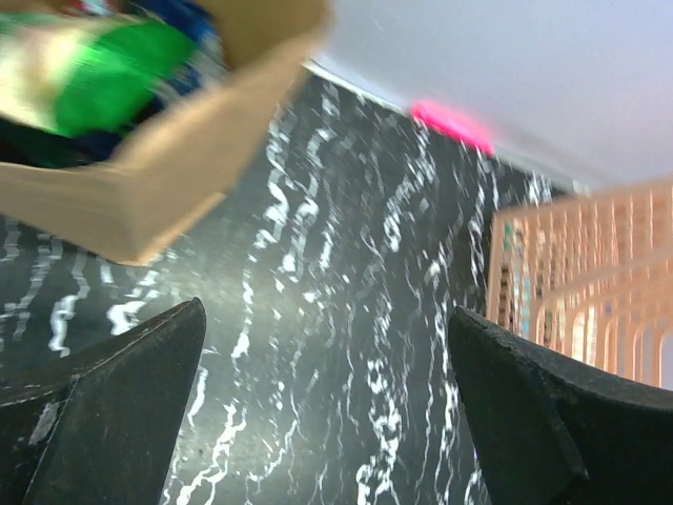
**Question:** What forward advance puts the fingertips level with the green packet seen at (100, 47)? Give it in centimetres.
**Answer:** 15.3 cm

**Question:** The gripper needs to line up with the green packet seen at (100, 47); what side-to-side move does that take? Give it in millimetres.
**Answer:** Left 127 mm

